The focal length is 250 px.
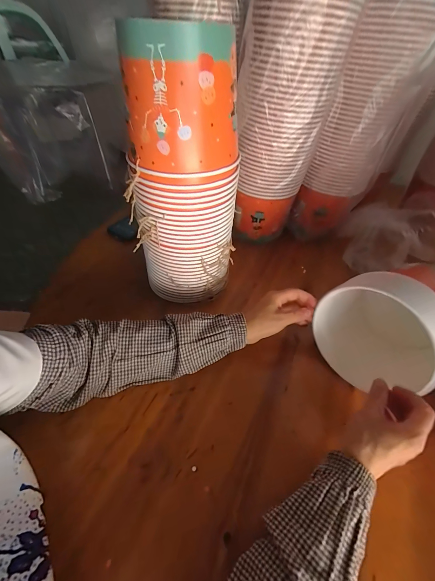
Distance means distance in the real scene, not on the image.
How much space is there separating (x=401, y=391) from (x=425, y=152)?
67.5 centimetres

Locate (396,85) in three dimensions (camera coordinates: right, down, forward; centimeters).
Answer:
(29.3, -33.5, 41.0)

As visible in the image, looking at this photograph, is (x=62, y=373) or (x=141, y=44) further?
(x=62, y=373)

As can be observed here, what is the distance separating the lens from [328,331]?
0.414 m

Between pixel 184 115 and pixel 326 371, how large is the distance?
42.3 centimetres

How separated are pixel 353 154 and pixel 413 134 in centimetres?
31.1

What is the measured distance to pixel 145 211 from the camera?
0.365m

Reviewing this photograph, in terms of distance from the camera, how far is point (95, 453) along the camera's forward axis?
1.016ft

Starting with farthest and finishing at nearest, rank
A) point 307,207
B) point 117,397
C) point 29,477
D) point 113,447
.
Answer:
point 307,207 > point 117,397 > point 113,447 > point 29,477

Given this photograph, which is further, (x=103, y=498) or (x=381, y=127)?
(x=381, y=127)

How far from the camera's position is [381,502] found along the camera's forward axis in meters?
0.296

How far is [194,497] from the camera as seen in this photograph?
0.295 m

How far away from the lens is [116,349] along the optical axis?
0.335 metres

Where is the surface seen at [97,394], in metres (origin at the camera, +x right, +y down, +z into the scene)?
(-0.167, 0.145, 0.349)

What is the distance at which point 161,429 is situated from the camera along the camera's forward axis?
1.109ft

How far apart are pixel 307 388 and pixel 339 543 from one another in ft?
0.623

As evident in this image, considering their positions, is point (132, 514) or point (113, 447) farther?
point (113, 447)

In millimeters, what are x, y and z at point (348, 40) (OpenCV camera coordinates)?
(202, -384, 385)

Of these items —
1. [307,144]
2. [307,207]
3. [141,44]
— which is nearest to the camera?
[141,44]

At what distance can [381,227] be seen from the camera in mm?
595

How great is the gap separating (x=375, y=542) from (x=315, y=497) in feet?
0.341

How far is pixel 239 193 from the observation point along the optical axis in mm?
546

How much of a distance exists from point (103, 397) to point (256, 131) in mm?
508
